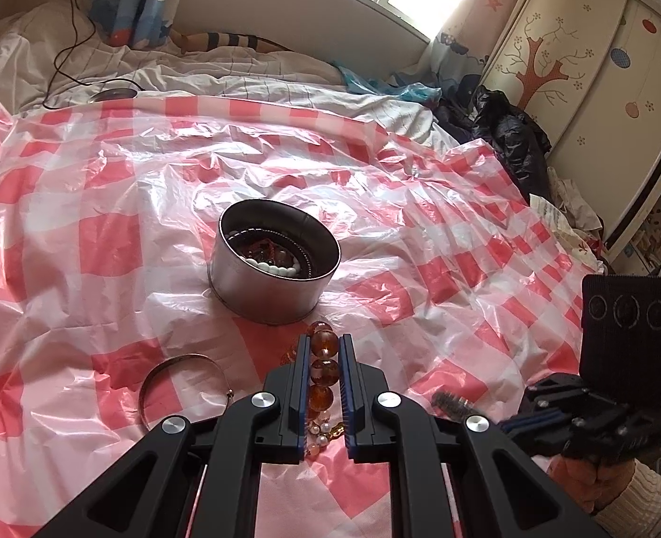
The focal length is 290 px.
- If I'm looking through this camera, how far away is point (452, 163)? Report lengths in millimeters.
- 793 millimeters.
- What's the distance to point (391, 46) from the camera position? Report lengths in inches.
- 40.7 inches.
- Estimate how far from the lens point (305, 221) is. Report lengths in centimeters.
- 25.9 centimeters.
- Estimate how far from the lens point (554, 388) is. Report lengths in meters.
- 0.133 meters.
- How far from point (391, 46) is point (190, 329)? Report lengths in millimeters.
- 1420 millimeters.
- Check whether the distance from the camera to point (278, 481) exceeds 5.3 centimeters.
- Yes.
